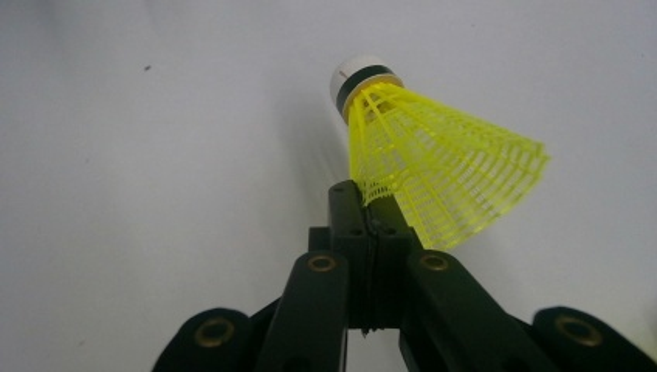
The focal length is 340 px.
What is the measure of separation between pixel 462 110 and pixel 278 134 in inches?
4.12

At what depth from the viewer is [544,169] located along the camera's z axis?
18.8 centimetres

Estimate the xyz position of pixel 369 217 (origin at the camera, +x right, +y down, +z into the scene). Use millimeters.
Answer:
(10, 8, 84)

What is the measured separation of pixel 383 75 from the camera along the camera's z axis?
10.4 centimetres

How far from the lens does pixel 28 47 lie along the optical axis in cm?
16.1

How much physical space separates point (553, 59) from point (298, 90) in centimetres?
16.5

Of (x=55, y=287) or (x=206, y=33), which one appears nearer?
(x=55, y=287)

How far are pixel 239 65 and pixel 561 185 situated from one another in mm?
188

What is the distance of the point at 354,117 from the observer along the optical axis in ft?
0.344

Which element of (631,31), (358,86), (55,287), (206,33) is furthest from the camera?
(631,31)

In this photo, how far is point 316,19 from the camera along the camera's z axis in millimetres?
192

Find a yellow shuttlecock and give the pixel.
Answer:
(434, 171)

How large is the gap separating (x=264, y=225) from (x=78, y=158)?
89 mm

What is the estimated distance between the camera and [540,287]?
17.0 centimetres

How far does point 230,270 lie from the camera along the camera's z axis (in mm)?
149

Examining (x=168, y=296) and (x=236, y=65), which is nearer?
(x=168, y=296)

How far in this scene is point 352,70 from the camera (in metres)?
0.112

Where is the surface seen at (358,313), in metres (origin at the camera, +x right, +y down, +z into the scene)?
(0.007, 0.029, 0.077)
